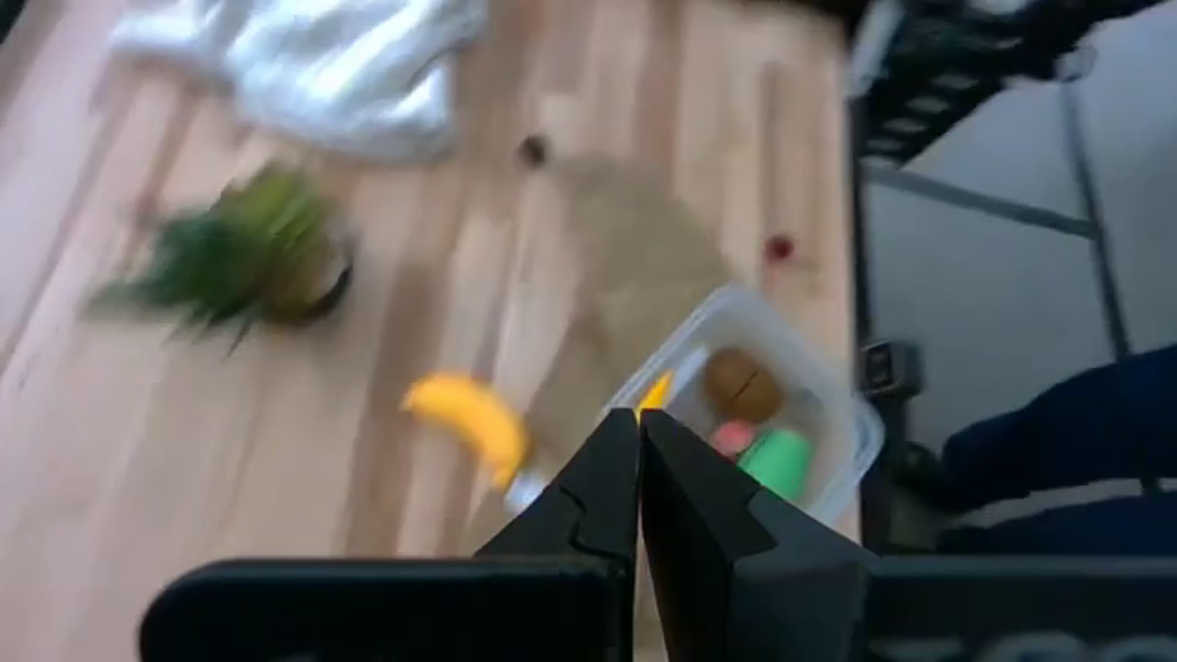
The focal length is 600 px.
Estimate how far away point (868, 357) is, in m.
0.526
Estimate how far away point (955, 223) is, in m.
1.890
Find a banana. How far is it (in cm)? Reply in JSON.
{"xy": [447, 398], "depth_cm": 41.9}
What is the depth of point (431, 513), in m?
0.419
